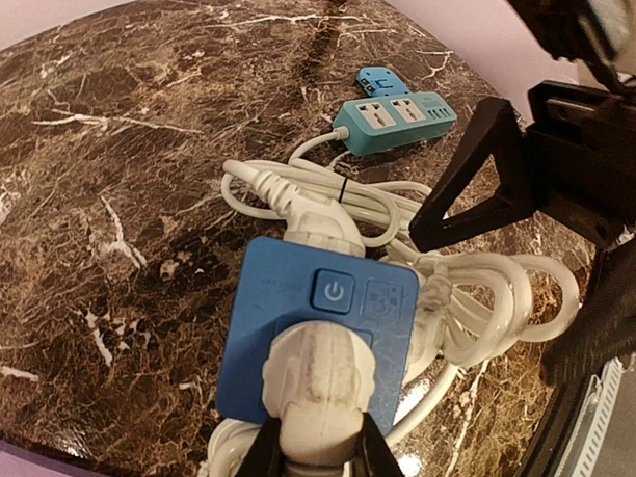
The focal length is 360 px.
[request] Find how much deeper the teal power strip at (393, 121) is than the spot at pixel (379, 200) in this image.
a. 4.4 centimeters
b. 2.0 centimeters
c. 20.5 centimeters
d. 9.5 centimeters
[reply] d.
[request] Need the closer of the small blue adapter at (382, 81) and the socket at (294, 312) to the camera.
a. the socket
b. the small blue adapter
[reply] a.
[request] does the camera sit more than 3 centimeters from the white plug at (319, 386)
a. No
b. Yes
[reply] b.
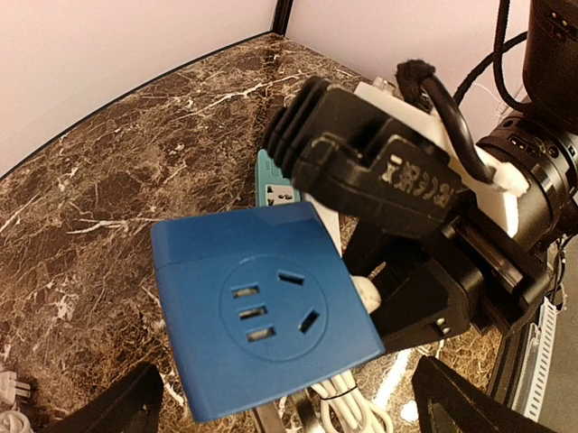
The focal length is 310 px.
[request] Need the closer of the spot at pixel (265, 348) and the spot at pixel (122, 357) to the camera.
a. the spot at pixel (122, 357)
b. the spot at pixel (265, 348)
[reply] b.
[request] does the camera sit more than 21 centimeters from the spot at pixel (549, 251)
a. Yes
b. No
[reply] a.
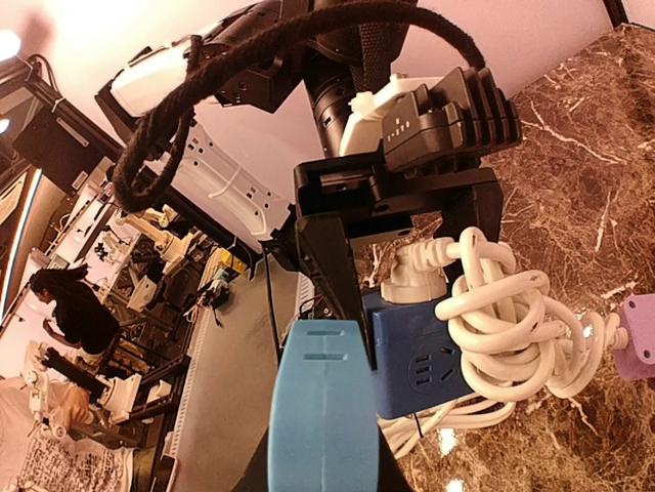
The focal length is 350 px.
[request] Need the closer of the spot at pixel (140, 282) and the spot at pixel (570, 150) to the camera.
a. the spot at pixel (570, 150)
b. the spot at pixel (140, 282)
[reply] a.
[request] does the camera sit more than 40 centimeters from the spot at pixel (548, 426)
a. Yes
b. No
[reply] b.
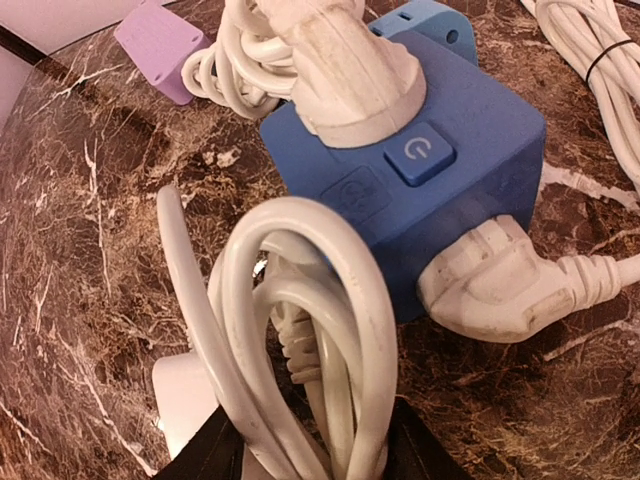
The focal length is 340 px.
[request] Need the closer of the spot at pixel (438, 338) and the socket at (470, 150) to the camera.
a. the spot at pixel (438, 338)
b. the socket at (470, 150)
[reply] b.
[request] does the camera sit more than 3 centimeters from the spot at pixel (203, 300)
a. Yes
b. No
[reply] a.
